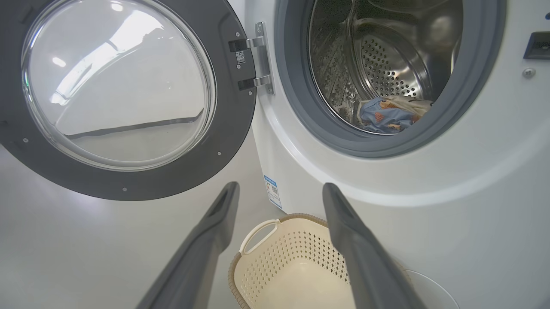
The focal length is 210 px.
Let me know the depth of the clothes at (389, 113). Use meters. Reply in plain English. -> The clothes at (389, 113) lies at roughly 0.396 meters from the camera.
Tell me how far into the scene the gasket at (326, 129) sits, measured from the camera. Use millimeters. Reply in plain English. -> The z-distance from the camera to the gasket at (326, 129) is 417 millimeters.
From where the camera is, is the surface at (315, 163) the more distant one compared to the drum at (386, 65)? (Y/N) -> N.
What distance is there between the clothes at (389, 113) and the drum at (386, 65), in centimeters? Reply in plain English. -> A string stretched from the clothes at (389, 113) to the drum at (386, 65) would measure 30.9 centimeters.
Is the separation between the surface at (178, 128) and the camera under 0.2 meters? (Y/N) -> N.
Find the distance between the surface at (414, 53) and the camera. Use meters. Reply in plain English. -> The distance between the lens and the surface at (414, 53) is 0.534 meters.
